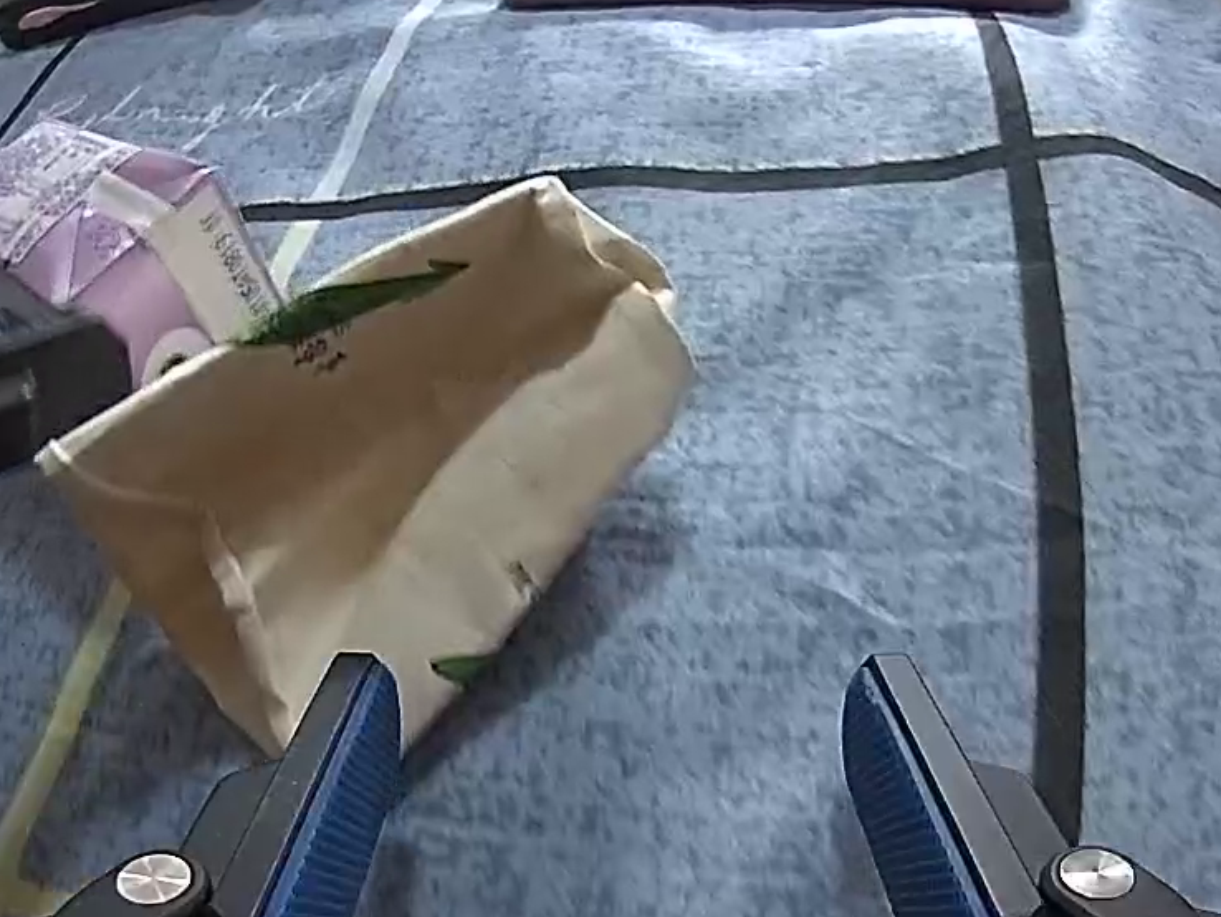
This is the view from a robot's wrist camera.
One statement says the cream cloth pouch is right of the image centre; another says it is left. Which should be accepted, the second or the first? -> the second
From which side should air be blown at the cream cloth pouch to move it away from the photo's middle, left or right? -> right
